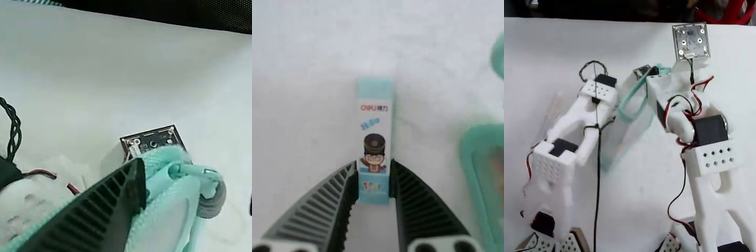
Depth of the spot at pixel (35, 48) from the viewer?
~35.6cm

What's the as-the-crow-flies distance from the spot at pixel (35, 48) to the spot at pixel (35, 53)?
~0.6cm

Please report the distance between the lens and the spot at pixel (113, 80).
~33.3cm

Kindly provide the distance between the spot at pixel (113, 80) and the spot at pixel (115, 105).
~2.6cm

Tell me the distance from the viewpoint to the spot at pixel (188, 133).
~30.4cm

